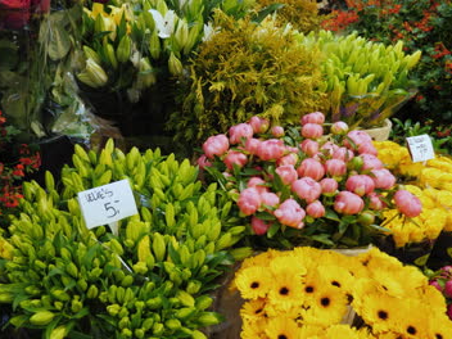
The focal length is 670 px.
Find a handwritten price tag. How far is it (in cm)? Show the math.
Pixel: (107, 203)
Endpoints: (82, 211), (132, 195)
Size in pixels = √((132 − 82)² + (211 − 195)²) = 52 px
Real size ≈ 10.4 cm
Depth = focal length × real size ÷ size in pixels = 670 × 10.4 ÷ 52 = 134.0 cm
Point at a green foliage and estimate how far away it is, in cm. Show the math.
Pixel: (245, 80)
Endpoints: (167, 123), (313, 50)
Size in pixels = √((313 − 167)² + (123 − 50)²) = 163 px
Real size ≈ 42.1 cm
Depth = focal length × real size ÷ size in pixels = 670 × 42.1 ÷ 163 = 173.0 cm
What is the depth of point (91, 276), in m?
1.277
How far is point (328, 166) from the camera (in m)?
1.474
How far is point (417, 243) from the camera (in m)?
1.561
